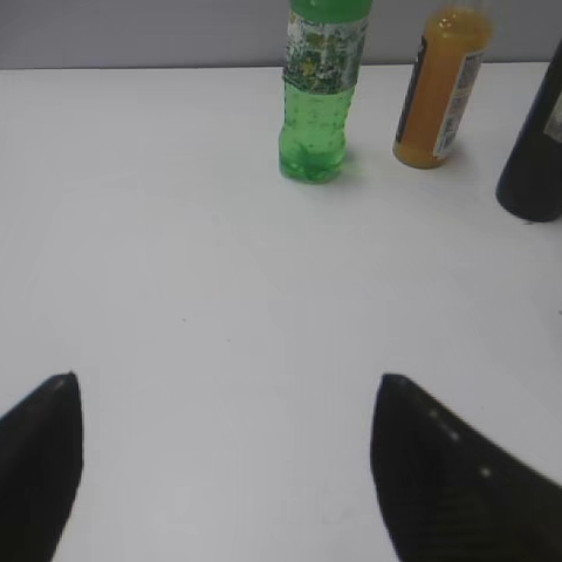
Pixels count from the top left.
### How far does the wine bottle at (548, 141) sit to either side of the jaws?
right 8.6 inches

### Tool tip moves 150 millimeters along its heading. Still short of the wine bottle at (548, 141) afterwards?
yep

